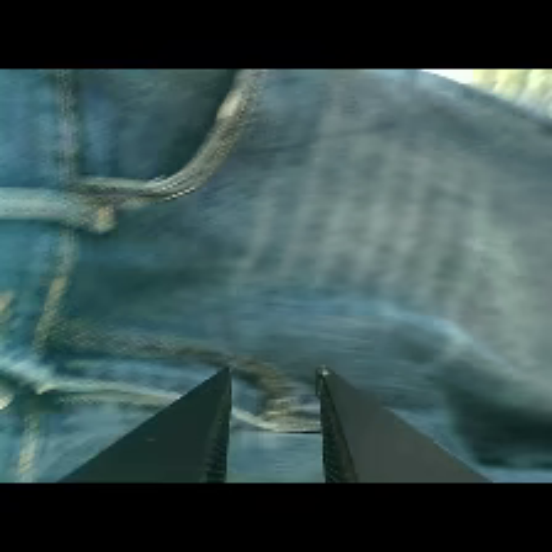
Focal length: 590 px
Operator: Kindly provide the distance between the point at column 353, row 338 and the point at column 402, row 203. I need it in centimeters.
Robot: 8.4 centimeters
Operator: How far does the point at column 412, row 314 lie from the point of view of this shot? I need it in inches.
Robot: 13.4 inches
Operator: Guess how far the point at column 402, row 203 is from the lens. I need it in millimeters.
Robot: 338 millimeters
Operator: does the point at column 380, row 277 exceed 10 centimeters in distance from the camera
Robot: yep
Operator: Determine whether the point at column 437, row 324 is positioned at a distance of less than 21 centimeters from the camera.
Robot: nope
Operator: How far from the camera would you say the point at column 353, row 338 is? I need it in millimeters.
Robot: 323 millimeters
